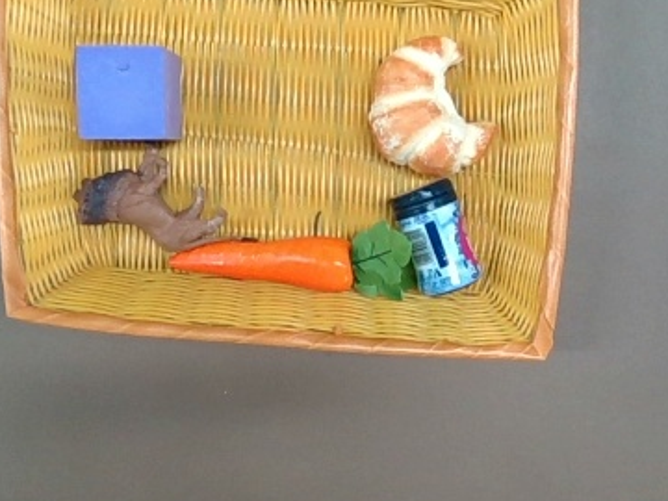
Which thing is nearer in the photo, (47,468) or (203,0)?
(203,0)

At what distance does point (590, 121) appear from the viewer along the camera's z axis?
0.547m

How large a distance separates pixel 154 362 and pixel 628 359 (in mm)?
382

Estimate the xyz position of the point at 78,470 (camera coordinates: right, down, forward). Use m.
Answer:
(-0.213, 0.184, 0.595)

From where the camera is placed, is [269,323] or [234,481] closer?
[269,323]

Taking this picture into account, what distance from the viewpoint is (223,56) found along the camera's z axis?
55.1 cm

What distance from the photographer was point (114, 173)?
544 millimetres

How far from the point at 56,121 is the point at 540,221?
14.29 inches

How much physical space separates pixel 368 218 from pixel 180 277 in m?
0.152

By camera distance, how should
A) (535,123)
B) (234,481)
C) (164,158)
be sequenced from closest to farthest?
(535,123) → (164,158) → (234,481)

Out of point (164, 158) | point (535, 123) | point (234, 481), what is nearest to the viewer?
point (535, 123)

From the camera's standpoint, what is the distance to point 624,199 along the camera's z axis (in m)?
0.552

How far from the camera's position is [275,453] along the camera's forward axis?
0.587 metres

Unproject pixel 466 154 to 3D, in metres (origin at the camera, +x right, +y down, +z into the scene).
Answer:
(0.096, -0.068, 0.518)

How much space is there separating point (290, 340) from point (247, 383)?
3.45 inches

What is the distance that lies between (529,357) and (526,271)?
6.3 cm

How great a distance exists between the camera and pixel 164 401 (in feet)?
1.923

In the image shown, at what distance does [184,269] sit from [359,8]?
0.237 m

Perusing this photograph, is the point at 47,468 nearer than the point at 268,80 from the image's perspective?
No

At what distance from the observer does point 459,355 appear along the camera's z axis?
0.515 metres

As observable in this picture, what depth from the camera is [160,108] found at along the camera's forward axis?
19.76 inches

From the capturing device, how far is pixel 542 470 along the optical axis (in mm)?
580

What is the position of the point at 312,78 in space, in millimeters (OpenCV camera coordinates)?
(-16, -129, 551)
